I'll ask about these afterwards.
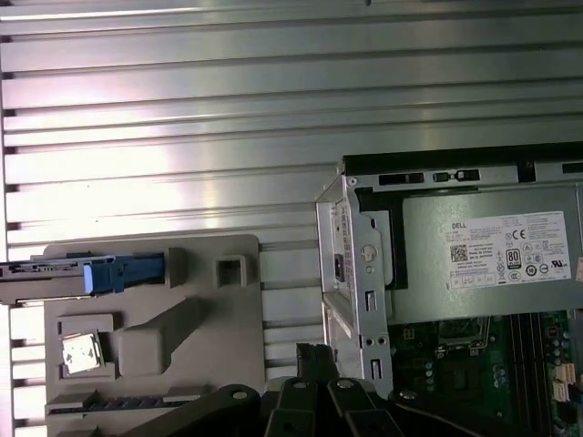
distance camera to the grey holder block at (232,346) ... 36 cm.
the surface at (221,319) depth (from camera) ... 36 cm.
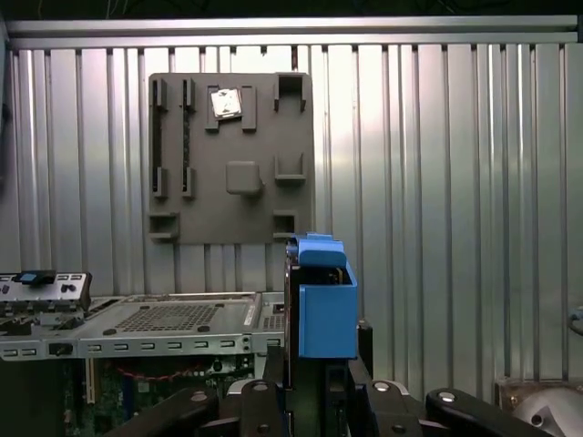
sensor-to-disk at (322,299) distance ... 12 cm.
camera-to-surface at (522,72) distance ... 48 cm.
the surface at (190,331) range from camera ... 31 cm.
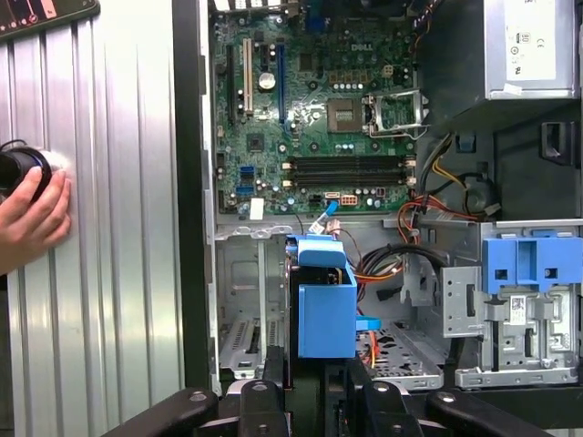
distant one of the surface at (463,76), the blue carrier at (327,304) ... The surface at (463,76).
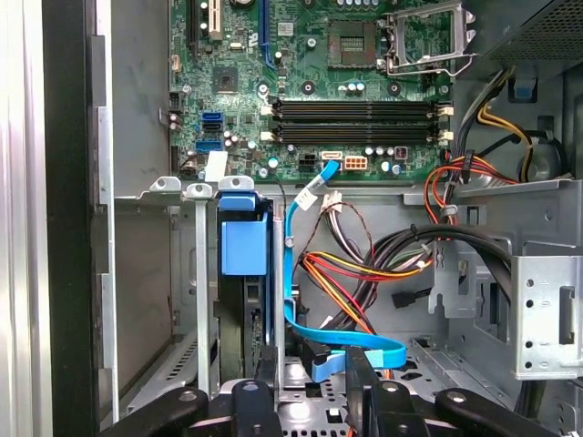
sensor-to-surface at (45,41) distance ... 15 cm.
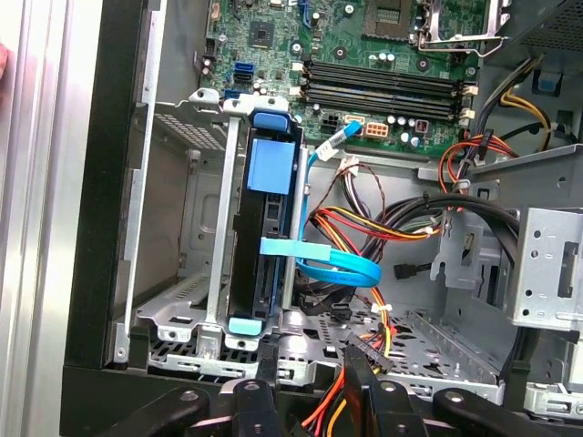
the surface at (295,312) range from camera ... 28 cm.
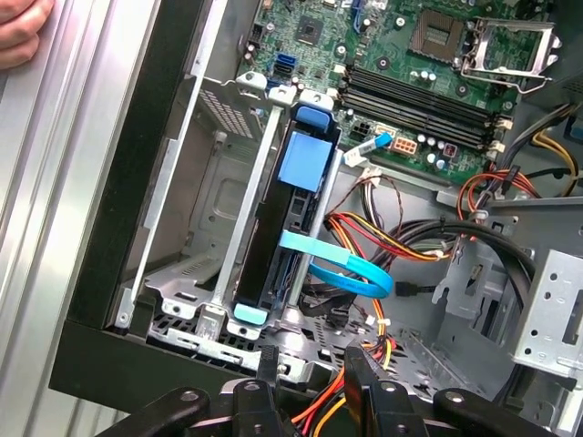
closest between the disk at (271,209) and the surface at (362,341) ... The disk at (271,209).
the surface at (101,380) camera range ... 17 cm.
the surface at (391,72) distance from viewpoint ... 32 cm.
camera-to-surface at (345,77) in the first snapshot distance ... 39 cm.
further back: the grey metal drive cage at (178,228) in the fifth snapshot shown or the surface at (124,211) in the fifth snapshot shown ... The grey metal drive cage at (178,228) in the fifth snapshot shown.
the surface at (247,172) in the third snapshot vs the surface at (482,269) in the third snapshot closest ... The surface at (482,269) in the third snapshot.
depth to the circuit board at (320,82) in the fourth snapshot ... 31 cm.
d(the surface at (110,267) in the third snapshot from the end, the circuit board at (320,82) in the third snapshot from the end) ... 23 cm.
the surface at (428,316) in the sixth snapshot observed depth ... 34 cm.
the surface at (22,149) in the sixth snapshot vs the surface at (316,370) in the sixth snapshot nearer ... The surface at (316,370) in the sixth snapshot.
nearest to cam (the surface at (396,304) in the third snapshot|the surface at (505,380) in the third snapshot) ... The surface at (505,380) in the third snapshot.
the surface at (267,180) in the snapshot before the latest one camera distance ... 18 cm.
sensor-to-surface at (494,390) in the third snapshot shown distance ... 30 cm.
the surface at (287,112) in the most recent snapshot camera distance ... 19 cm.
